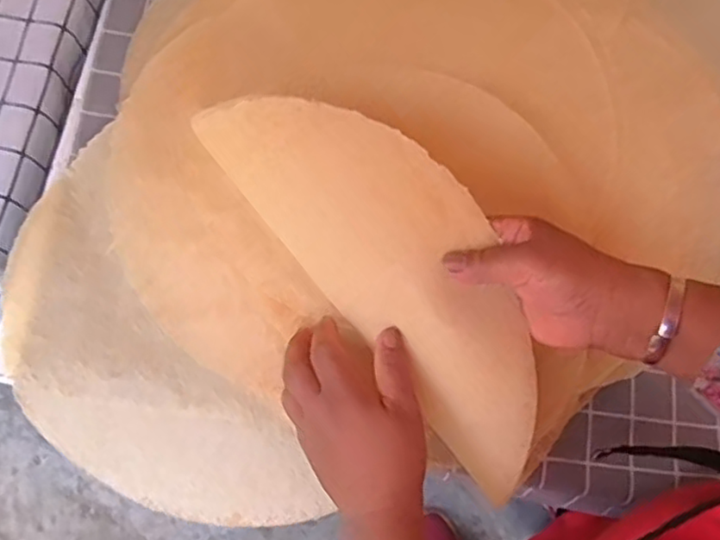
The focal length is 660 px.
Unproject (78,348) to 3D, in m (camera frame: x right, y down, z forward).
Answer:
(-0.221, 0.062, 0.532)

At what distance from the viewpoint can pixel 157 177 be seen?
1.818ft

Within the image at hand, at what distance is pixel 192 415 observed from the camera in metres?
0.519

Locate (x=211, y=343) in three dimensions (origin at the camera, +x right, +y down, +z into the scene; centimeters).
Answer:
(-11.7, 5.8, 52.8)

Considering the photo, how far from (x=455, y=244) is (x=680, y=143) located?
0.879 ft

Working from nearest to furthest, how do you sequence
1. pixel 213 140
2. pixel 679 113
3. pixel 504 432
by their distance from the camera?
pixel 504 432 → pixel 213 140 → pixel 679 113

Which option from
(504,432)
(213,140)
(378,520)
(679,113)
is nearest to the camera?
(378,520)

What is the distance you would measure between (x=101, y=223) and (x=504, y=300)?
1.102 ft

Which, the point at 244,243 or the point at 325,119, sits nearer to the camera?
the point at 325,119

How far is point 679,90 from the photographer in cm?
56.8

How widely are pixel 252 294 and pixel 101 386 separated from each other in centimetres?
13.5

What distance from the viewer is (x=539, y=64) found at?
22.52 inches

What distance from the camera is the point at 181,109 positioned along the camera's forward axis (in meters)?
0.567

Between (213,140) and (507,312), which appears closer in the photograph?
(507,312)

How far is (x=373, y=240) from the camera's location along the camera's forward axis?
433mm

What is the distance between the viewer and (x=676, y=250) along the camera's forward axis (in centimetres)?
53.3

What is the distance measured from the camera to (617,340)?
0.397 meters

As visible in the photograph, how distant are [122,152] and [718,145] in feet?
1.683

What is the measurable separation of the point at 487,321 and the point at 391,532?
0.143m

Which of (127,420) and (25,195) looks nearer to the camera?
(127,420)

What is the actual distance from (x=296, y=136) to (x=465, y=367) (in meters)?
0.192

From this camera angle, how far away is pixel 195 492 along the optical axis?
52.8 centimetres

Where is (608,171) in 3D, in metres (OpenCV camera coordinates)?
(0.208, -0.083, 0.539)
